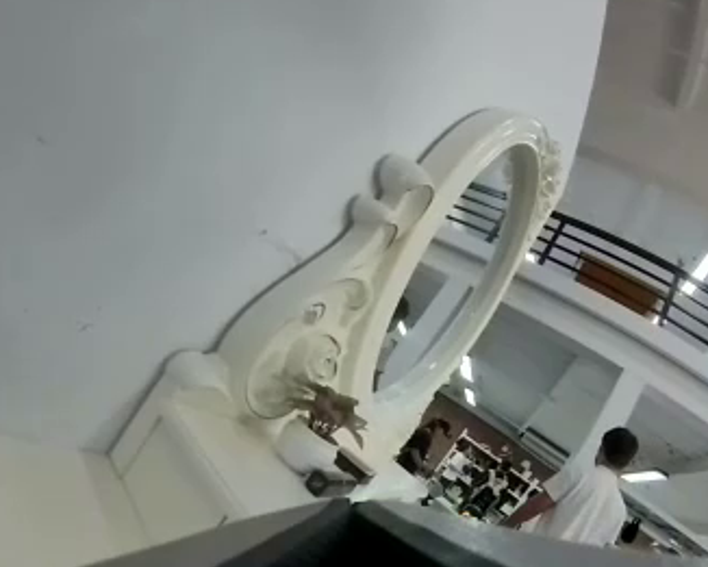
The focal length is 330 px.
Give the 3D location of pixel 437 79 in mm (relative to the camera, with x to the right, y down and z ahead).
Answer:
(98, -246, 363)

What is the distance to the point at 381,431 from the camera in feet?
2.029

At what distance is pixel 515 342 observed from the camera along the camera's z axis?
339.9cm

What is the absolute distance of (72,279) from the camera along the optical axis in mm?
175

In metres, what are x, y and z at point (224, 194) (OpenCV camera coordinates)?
(-0.097, -0.070, 0.240)

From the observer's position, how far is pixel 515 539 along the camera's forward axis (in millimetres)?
63

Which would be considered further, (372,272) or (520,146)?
(520,146)

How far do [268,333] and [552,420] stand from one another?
4632 mm

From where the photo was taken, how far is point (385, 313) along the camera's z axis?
15.63 inches

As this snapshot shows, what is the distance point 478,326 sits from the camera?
0.798 meters

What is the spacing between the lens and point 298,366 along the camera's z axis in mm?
311

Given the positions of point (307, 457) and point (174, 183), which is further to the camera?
point (307, 457)

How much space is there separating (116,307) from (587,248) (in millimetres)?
3896

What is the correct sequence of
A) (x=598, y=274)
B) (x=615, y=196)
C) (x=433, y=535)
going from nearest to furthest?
1. (x=433, y=535)
2. (x=598, y=274)
3. (x=615, y=196)

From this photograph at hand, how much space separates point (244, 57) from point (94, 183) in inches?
5.08

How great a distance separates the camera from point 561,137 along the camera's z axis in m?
0.857

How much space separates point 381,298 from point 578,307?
2962 mm
